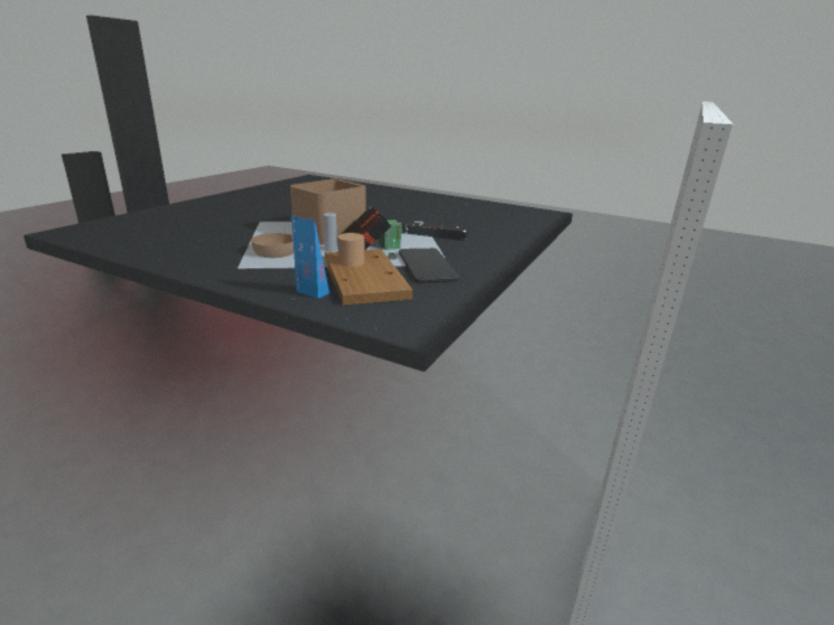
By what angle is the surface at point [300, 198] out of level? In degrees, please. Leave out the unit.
90
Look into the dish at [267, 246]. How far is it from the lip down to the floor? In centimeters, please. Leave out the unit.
1.9
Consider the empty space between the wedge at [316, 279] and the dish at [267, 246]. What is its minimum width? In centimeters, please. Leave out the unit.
14.5
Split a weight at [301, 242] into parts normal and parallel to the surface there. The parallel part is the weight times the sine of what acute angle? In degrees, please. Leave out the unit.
90
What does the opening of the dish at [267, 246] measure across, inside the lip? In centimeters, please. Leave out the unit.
7.6
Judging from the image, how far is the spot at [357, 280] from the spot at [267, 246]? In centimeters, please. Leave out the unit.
21.5
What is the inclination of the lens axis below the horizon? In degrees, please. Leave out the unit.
25
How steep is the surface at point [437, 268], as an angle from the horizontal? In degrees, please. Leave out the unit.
0
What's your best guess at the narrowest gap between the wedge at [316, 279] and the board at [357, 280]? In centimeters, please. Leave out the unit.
1.3
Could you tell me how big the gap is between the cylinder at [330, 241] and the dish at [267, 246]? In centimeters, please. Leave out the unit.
5.0
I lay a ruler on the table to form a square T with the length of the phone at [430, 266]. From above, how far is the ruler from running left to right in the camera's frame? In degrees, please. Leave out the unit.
14
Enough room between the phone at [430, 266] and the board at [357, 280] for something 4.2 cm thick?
Nope.
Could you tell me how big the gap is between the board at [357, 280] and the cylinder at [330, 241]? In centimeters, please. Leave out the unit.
4.8
